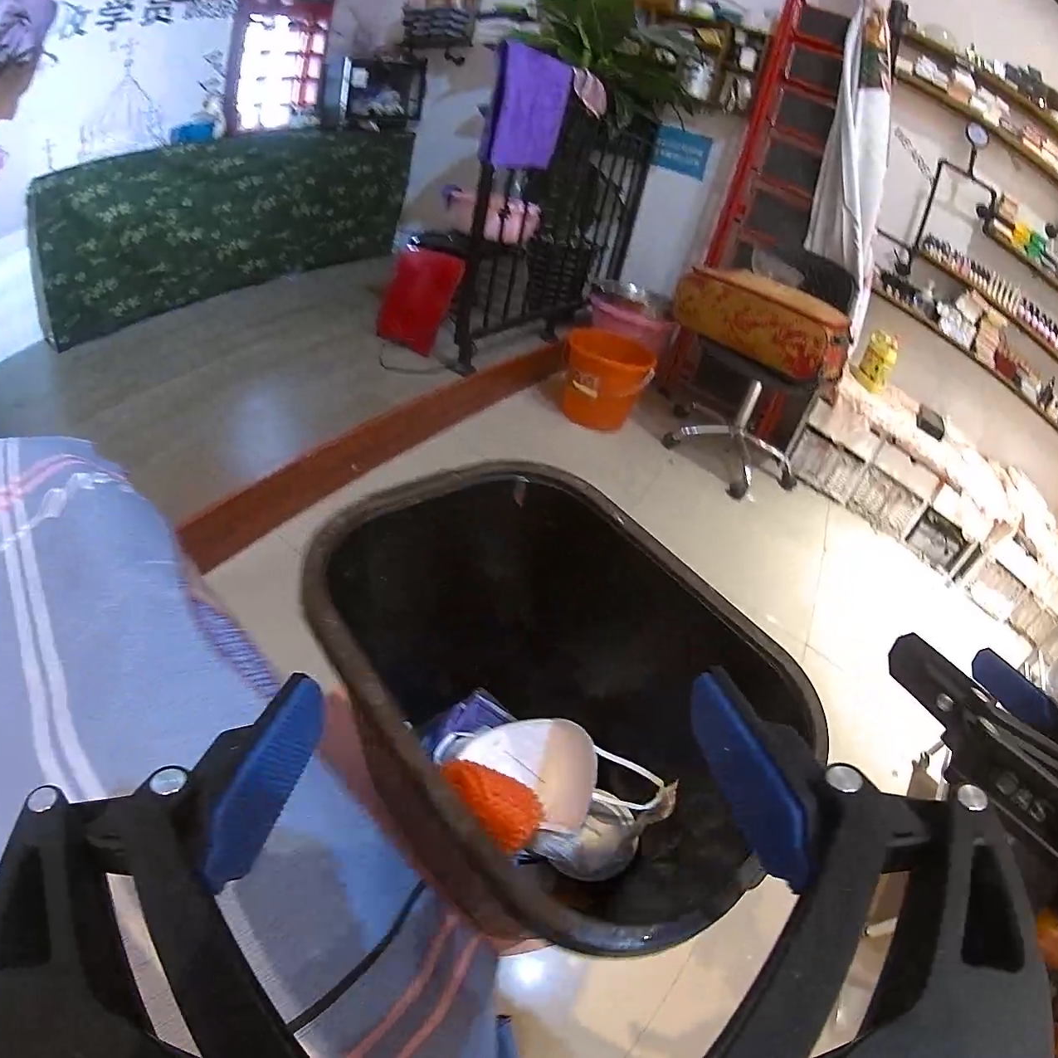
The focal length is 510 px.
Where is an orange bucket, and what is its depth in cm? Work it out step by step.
Pixel: (605, 380)
Edges: (565, 368), (642, 394)
Size in the image = sqrt((642 - 565)^2 + (394 - 368)^2) = 81 px
Real size ≈ 25.5 cm
Distance = focal length * real size / size in the image = 510 * 25.5 / 81 = 160.6 cm
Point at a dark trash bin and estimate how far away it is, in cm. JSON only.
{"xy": [771, 652], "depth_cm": 26.6}
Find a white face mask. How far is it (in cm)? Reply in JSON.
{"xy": [548, 755], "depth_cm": 38.8}
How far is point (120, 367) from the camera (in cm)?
126.1
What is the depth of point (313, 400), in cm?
124.1
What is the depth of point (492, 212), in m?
1.188
